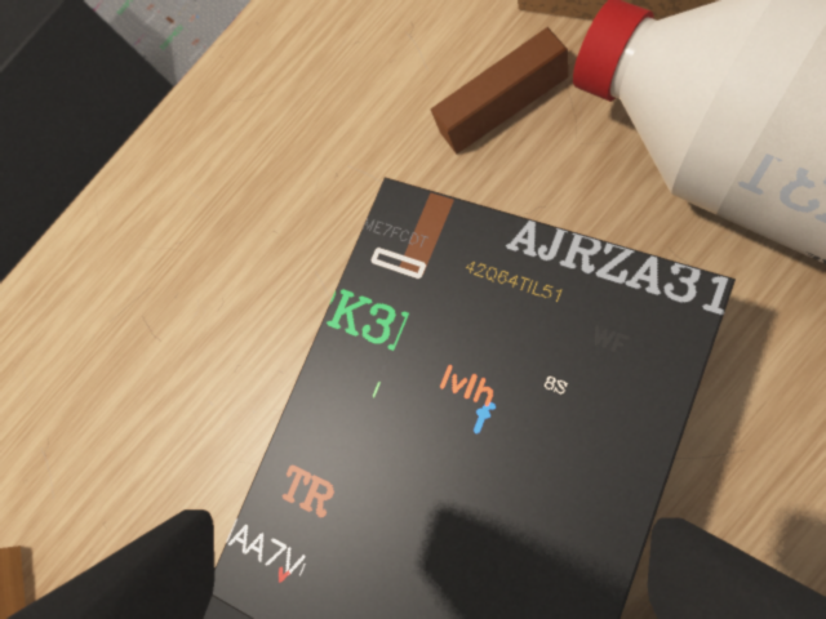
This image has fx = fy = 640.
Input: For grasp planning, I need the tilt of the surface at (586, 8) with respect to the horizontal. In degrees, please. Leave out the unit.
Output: 90
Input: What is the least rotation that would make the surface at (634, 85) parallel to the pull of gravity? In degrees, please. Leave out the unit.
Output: 25
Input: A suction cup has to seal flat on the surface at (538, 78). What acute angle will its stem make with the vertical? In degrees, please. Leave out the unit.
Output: 89
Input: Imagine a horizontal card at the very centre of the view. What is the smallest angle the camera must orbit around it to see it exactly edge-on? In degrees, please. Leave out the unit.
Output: 70
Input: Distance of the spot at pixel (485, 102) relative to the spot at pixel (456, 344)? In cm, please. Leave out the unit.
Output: 10.1
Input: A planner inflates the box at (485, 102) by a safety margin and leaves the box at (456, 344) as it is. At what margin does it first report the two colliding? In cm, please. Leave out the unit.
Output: 3.3
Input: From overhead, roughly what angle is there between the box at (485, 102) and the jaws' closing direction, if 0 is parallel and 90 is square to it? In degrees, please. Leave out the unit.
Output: 33
